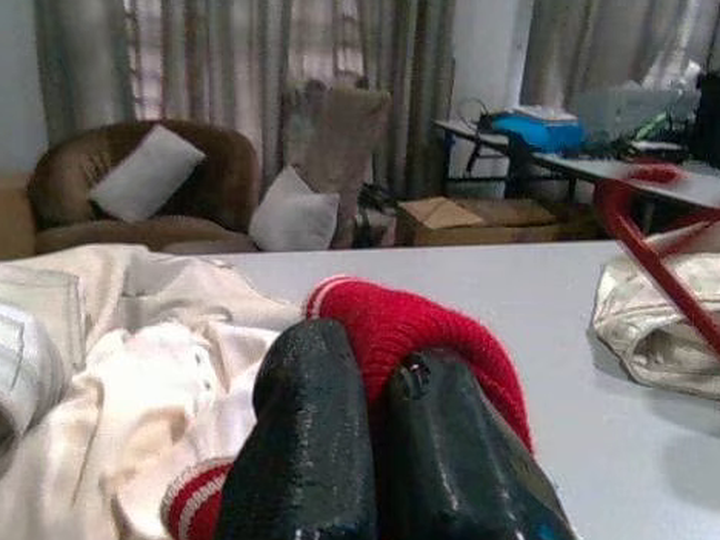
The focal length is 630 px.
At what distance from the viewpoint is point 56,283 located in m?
0.427

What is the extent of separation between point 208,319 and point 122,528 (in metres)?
0.201

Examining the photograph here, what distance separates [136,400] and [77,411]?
1.14 inches

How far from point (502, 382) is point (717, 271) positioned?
60.8cm

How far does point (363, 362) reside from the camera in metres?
0.082

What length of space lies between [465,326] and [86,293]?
42.1 centimetres

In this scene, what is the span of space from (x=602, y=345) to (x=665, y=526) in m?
0.247

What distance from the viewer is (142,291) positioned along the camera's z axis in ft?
1.647

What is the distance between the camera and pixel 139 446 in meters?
0.292

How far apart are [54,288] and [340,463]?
1.371ft

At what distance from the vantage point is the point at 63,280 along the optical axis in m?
0.432

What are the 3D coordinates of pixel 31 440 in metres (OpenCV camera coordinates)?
(-0.155, 0.080, 0.281)

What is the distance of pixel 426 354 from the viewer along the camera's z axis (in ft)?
0.264

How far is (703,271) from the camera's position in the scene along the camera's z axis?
62.7cm

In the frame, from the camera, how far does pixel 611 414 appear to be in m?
0.470

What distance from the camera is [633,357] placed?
0.537 metres

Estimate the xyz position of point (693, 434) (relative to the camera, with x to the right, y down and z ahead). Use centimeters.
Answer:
(23.1, 11.5, 44.8)

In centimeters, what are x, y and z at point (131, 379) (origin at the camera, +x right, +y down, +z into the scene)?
(-12.5, 6.0, 33.3)
